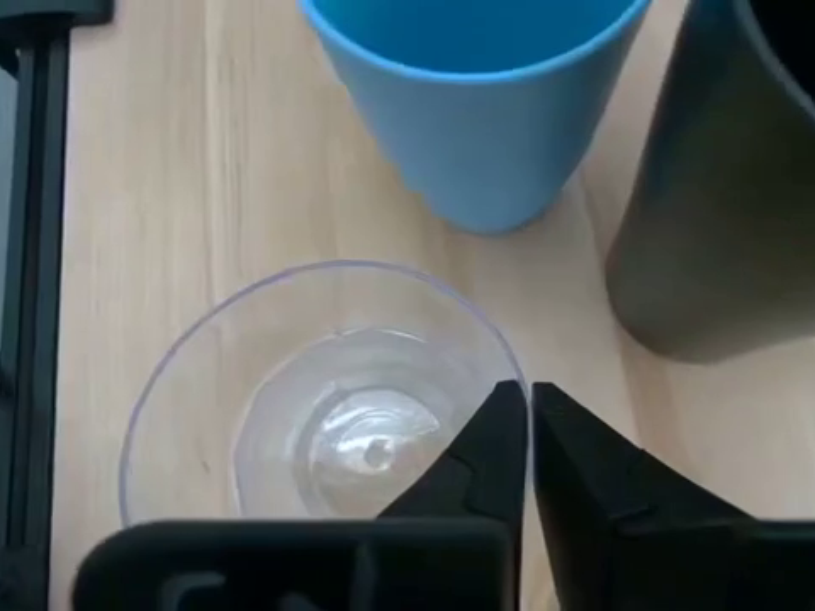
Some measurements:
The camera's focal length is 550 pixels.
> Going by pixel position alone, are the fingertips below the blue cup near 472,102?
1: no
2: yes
2
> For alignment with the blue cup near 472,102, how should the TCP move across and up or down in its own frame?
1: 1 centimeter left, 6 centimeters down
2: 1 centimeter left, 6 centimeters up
2
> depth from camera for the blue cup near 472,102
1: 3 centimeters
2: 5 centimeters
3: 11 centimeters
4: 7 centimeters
3
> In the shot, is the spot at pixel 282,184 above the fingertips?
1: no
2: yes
2
